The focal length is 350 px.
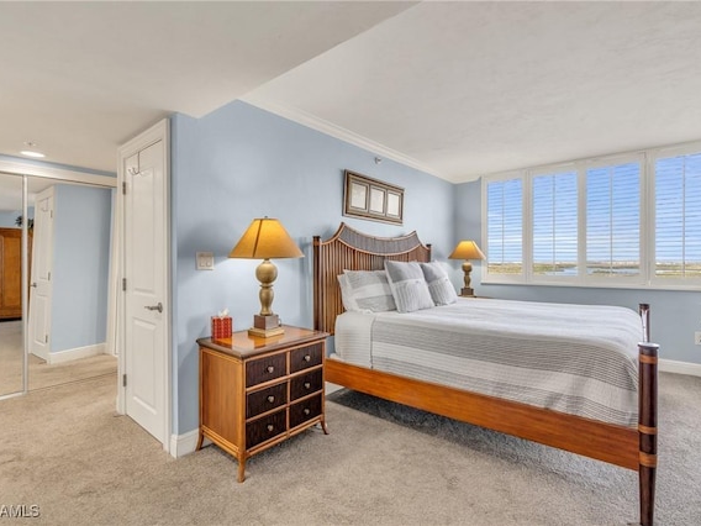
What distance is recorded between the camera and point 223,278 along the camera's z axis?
2.46 m

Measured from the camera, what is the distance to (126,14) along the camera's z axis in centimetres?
130

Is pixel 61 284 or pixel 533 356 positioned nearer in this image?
pixel 533 356

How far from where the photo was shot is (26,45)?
1489 millimetres

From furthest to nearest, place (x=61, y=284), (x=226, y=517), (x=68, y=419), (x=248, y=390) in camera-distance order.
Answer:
(x=61, y=284), (x=68, y=419), (x=248, y=390), (x=226, y=517)

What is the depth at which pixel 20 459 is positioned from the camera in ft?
6.92

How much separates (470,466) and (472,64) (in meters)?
2.43

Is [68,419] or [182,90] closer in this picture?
[182,90]

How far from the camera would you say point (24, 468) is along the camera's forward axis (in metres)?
2.02

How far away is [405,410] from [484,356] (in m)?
0.96

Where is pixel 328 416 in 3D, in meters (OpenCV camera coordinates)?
(-0.17, 1.19, 2.72)

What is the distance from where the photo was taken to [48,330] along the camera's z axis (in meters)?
3.64

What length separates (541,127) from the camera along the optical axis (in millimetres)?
3291

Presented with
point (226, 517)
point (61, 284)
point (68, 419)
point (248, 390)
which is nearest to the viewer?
point (226, 517)

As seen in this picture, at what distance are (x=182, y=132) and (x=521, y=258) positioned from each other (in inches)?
170

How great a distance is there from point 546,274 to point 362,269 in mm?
2664

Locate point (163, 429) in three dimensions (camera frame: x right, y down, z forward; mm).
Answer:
(-1213, 1078, 2271)

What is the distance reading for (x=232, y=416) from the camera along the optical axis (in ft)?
6.65

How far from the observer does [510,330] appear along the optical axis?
2238mm

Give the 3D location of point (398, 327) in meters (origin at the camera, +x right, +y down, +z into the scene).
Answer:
(0.36, 0.49, 2.63)

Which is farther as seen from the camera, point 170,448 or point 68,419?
point 68,419

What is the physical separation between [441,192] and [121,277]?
4.03m

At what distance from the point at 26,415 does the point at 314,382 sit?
7.68ft
